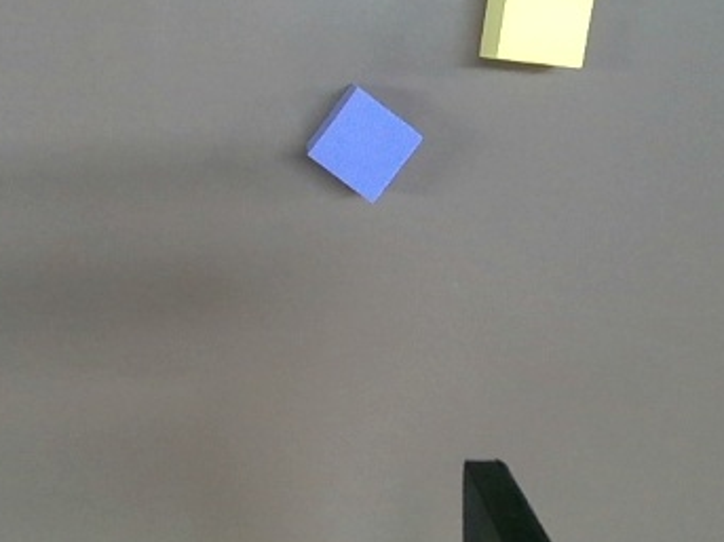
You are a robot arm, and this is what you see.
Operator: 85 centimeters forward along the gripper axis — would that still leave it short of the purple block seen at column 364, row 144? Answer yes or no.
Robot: No.
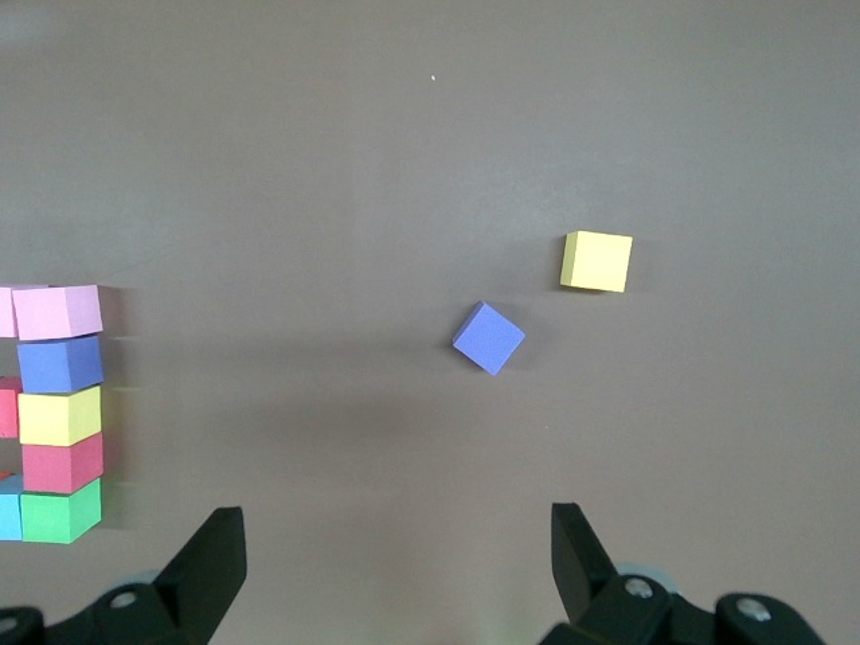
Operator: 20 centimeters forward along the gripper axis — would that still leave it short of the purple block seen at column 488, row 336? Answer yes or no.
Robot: Yes.
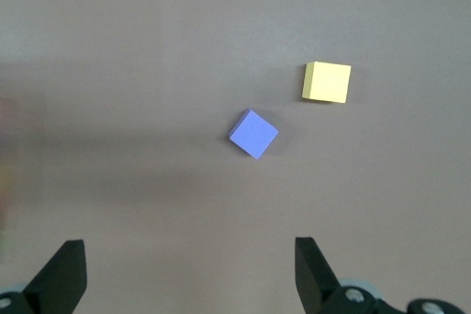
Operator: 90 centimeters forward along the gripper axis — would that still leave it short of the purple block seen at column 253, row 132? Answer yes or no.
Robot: No.
